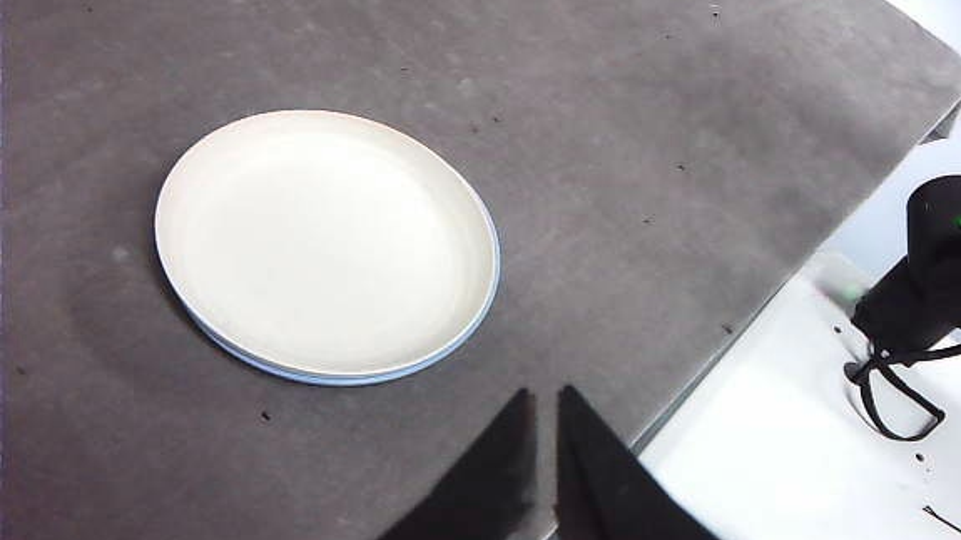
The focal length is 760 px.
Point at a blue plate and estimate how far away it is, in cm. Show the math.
Position in the image: (433, 355)
Opposite edges: (156, 248), (498, 248)
Apparent size = 498 − 156 = 342 px
Actual size ≈ 20.9 cm
Distance from the camera = focal length × actual size ÷ apparent size = 760 × 20.9 ÷ 342 = 46.4 cm
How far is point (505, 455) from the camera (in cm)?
9.7
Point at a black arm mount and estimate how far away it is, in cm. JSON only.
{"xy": [960, 271], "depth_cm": 50.3}
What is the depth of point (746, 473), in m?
0.485
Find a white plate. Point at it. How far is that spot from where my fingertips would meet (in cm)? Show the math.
Where the fingertips would meet: at (553, 410), depth ≈ 12.3 cm
White plate: at (320, 241), depth ≈ 48.8 cm
Ahead = object depth − fingertip depth = 48.8 − 12.3 = 36.5 cm
Right of the fingertips ≈ -14.7 cm
Down from the fingertips ≈ -2.1 cm
Distance = √(ahead² + right² + down²) = √(36.5² + (-14.7)² + (-2.1)²) = 39.4 cm
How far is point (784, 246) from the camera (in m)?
0.634
